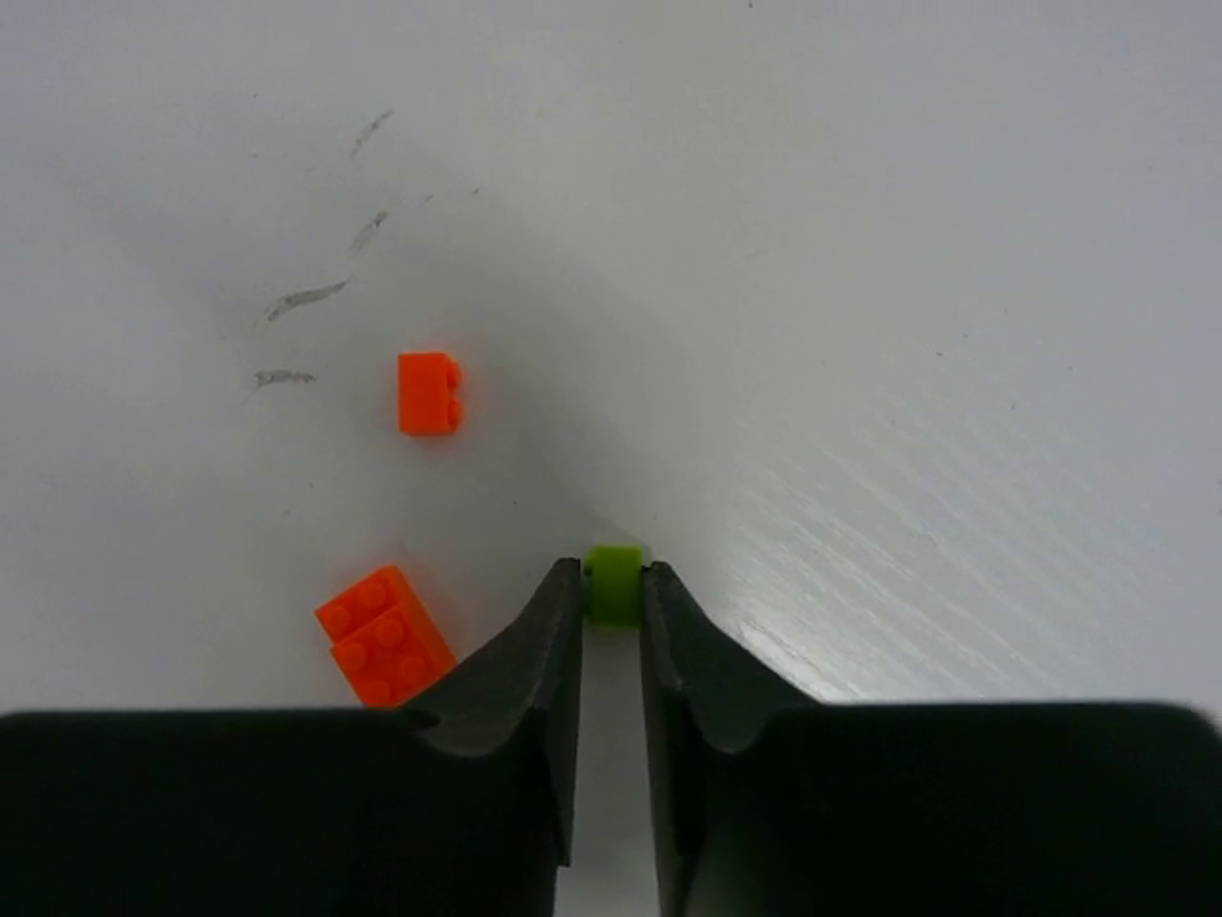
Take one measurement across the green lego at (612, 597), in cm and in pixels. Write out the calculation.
Real size: about 1.5 cm
Edge pixels: (612, 547), (612, 625)
Size in the image = 625 - 547 = 78 px
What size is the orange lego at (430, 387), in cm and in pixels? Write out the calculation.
Real size: about 1.6 cm
Edge pixels: (430, 354), (430, 434)
Size in the image = 434 - 354 = 80 px
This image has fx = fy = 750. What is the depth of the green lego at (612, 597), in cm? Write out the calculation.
Distance from the camera = focal length * real size / size in the image = 750 * 1.5 / 78 = 14.4 cm
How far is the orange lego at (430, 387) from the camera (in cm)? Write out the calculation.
Distance from the camera = focal length * real size / size in the image = 750 * 1.6 / 80 = 15.0 cm
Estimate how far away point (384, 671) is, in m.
0.139
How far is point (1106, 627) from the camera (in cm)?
15.2
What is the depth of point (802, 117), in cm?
16.0
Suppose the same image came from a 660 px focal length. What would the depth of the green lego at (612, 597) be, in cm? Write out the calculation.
Distance from the camera = focal length * real size / size in the image = 660 * 1.5 / 78 = 12.7 cm
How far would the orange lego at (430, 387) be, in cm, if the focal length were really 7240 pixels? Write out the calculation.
Distance from the camera = focal length * real size / size in the image = 7240 * 1.6 / 80 = 144.8 cm
